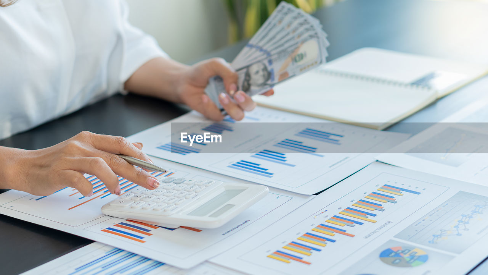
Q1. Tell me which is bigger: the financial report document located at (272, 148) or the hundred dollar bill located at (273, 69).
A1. The financial report document

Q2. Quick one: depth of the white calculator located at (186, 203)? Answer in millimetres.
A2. About 751 millimeters

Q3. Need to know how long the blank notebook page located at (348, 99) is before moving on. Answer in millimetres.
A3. About 238 millimeters

